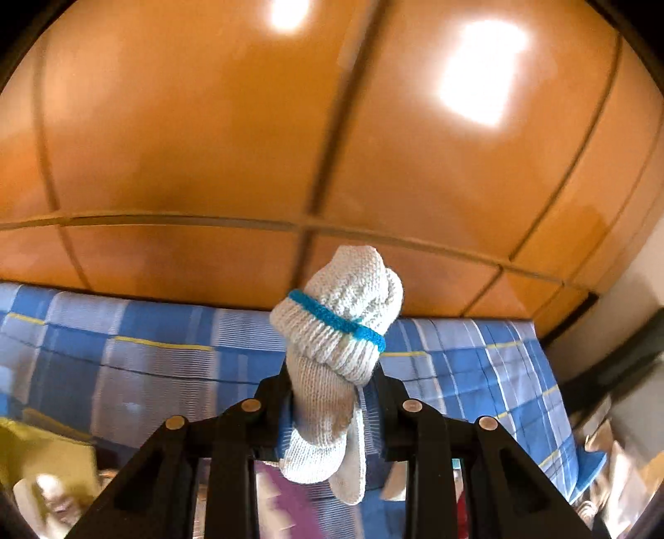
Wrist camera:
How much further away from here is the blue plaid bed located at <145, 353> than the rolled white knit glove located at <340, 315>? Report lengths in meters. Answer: 0.184 m.
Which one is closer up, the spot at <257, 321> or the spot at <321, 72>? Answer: The spot at <321, 72>.
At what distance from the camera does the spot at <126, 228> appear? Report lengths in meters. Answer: 0.243 m.
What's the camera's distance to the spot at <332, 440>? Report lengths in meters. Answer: 0.094 m.
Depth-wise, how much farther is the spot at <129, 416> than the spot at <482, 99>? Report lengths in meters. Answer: 0.039 m.
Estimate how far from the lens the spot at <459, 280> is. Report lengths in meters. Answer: 0.421 m.
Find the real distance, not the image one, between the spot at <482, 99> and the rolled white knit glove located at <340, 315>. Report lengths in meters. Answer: 0.282 m.
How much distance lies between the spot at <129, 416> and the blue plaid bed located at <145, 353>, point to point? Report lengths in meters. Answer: 0.095 m.
